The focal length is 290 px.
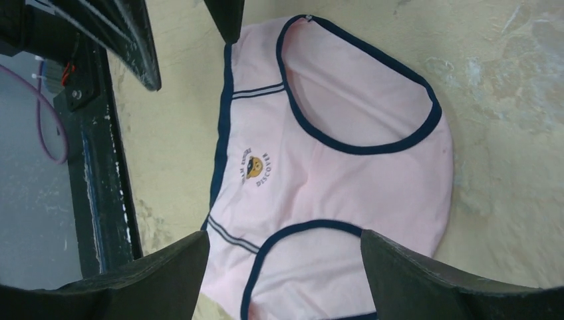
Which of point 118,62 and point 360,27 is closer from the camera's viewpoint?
point 360,27

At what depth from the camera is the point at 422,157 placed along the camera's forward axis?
0.713ft

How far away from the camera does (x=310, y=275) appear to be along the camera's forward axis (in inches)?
10.00

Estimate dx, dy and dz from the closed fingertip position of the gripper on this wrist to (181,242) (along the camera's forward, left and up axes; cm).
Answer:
(-3.1, 4.0, 0.5)

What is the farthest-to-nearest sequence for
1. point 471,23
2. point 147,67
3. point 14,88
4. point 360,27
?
point 14,88, point 360,27, point 471,23, point 147,67

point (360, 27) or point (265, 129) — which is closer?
point (360, 27)

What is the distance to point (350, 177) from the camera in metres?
0.242

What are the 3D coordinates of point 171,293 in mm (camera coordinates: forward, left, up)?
(96, 39, -43)

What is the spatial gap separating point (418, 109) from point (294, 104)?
0.344 feet

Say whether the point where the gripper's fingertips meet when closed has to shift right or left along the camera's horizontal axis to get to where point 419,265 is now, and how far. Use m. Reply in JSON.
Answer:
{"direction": "right", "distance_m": 0.043}

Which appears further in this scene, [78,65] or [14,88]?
[14,88]

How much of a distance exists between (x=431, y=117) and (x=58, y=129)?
1.751 ft

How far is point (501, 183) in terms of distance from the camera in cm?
19.4

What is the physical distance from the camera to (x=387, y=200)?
8.95 inches

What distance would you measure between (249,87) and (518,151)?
230 mm

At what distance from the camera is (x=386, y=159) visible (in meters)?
0.230

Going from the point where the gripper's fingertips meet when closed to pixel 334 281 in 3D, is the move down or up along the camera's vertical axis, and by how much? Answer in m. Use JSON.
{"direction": "down", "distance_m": 0.064}

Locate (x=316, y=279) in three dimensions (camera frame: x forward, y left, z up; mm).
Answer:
(251, -26, -101)

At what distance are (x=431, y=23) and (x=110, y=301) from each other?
0.841 ft

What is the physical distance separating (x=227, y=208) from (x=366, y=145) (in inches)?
5.78

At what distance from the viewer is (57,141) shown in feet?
1.501

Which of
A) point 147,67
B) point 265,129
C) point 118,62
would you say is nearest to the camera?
point 147,67

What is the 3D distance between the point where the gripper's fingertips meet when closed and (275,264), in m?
0.138

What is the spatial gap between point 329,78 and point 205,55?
0.157 m

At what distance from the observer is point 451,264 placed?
20.5 centimetres

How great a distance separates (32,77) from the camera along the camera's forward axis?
1.662 ft

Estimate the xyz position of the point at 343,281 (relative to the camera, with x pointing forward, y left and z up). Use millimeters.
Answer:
(240, -47, -98)
